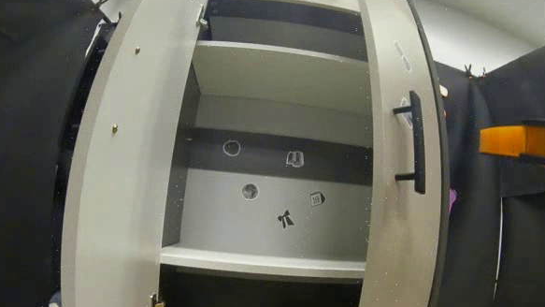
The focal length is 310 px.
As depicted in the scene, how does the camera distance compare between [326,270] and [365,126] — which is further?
[365,126]

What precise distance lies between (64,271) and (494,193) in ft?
4.976

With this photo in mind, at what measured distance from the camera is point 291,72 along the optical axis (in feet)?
2.087

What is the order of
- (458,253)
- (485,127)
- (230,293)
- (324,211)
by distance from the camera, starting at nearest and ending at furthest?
(230,293), (324,211), (458,253), (485,127)

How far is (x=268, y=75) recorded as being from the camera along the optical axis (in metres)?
0.657

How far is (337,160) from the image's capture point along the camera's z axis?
75.4cm

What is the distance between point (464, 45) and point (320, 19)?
1.386 meters

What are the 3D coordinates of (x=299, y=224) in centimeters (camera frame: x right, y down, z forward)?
(6.8, 19.3, 70.8)

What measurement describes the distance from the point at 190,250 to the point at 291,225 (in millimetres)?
275

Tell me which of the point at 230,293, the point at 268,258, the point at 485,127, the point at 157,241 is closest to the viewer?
the point at 157,241

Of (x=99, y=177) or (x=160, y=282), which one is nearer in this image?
(x=99, y=177)

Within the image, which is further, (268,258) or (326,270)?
(268,258)

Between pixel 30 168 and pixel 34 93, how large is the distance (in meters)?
0.274

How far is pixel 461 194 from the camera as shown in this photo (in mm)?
1090

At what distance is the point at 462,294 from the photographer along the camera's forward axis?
982mm

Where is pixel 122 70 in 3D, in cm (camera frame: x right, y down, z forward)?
(-12.8, -9.0, 23.5)

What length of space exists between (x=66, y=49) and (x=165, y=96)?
2.722 ft

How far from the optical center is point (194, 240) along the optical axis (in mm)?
668

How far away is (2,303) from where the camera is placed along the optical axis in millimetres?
460

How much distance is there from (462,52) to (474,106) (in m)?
0.477

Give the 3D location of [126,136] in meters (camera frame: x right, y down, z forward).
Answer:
(-0.136, -0.023, 0.259)

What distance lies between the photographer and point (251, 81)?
69.1 cm

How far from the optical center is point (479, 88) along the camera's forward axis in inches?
49.21
